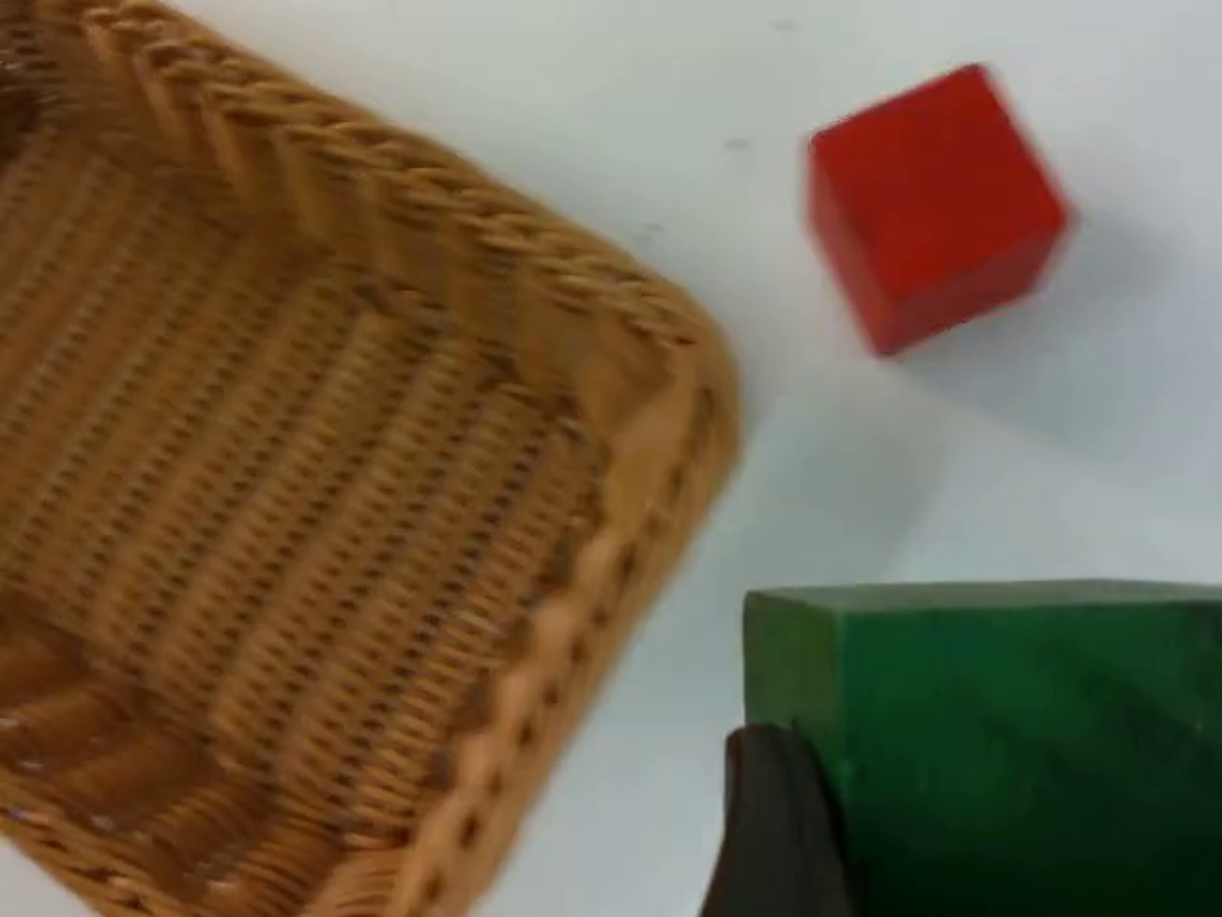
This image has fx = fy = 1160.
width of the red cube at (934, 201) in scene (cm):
6
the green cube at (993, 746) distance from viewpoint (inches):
4
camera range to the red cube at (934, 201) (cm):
29
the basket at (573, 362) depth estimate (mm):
311
